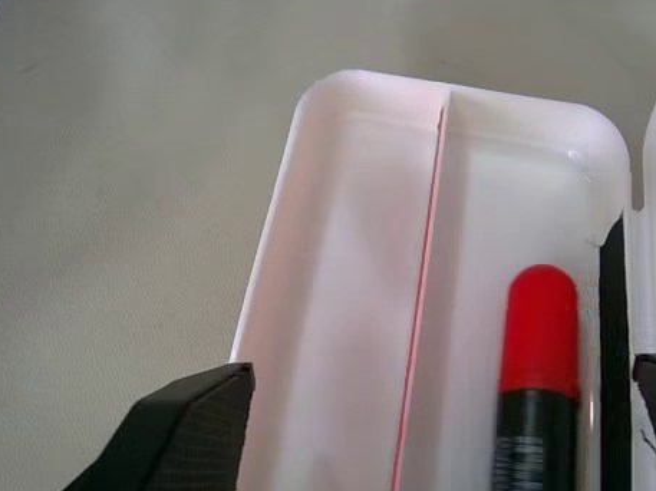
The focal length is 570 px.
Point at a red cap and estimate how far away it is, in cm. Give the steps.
Pixel: (540, 336)
Edge pixels: (505, 327), (578, 334)
Size in the image = √((578 − 505)² + (334 − 327)²) = 73 px
Actual size ≈ 1.7 cm
Distance = focal length × actual size / size in the image = 570 × 1.7 / 73 = 13.3 cm
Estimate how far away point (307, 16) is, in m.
0.19
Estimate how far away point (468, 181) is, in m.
0.16
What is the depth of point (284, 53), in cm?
18.0
